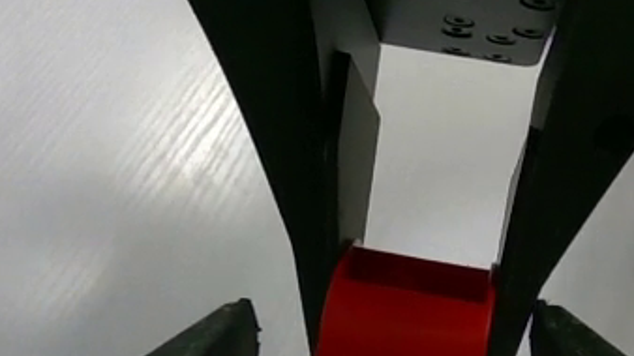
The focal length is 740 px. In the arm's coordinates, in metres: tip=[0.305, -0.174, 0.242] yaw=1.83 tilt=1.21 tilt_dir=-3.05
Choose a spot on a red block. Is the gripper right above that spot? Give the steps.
Red block: pixel (406, 323)
Going straight down, the gripper lands at: (390, 322)
Error right in the image ≈ -0.001 m
Error up in the image ≈ -0.002 m
Image right, in the arm's axes = (cos(yaw), sin(yaw)) = (cos(1.83), sin(1.83)) = (-0.256, 0.967)
Image up, in the arm's axes = (-sin(yaw), cos(yaw)) = (-0.967, -0.256)
Move = error right · image right + error up · image up = -0.001 · (-0.256, 0.967) + (-0.002) · (-0.967, -0.256) = (0.002, 0.000) m
Target = tip + move = (0.305, -0.174) + (0.002, 0.000) = (0.307, -0.174) m
Distance to move = √(0.002² + 0.000²) = 0.002 m
Lined up (within 0.02 m)? 0.002 < 0.02, so yes
